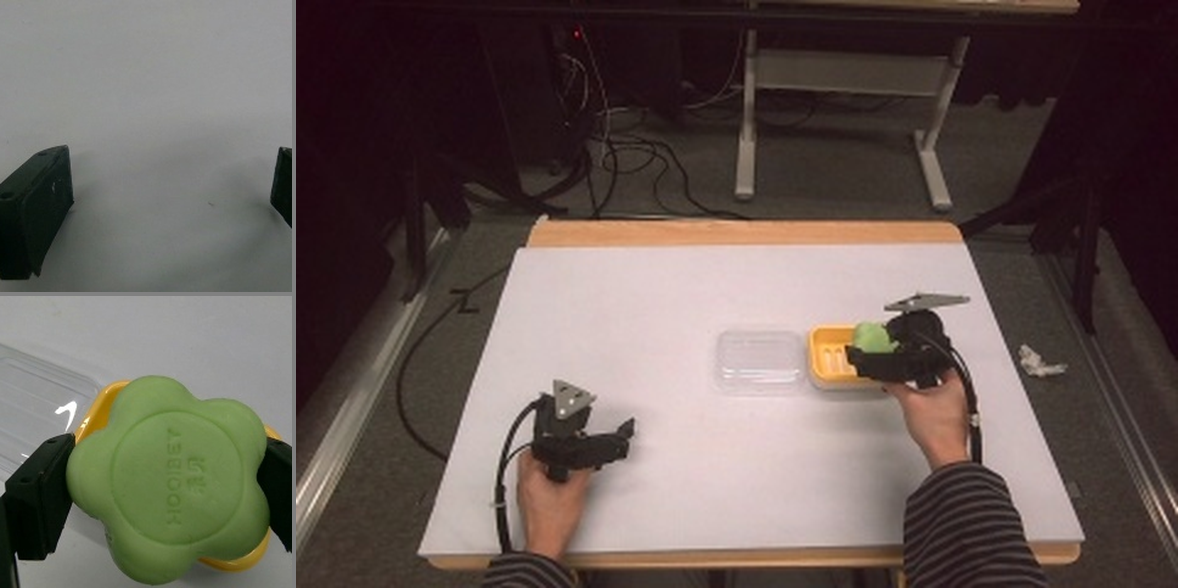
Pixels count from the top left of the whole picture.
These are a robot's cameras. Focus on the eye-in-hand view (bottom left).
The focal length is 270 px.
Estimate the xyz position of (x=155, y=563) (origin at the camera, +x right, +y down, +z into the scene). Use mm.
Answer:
(2, 32, 70)

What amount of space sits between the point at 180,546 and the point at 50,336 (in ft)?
0.834

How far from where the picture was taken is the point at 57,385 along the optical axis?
233 millimetres

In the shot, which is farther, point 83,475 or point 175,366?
point 175,366

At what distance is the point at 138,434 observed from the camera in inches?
2.89

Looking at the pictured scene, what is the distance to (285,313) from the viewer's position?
0.882 ft

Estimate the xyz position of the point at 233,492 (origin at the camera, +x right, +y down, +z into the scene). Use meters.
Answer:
(0.024, 0.014, 0.074)

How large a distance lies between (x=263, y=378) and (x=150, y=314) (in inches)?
5.11

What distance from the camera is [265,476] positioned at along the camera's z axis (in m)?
0.085

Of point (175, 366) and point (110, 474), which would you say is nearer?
point (110, 474)

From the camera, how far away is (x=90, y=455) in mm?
75

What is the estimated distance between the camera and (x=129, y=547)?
0.071m

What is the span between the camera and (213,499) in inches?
2.88

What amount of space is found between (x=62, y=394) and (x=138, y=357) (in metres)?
0.077

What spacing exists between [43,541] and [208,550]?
0.045 meters

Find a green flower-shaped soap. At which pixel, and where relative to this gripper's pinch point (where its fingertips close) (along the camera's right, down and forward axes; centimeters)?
[169, 486], offset (0.1, 0.6, -4.0)

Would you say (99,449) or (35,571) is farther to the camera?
(35,571)

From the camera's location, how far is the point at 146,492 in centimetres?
7.3
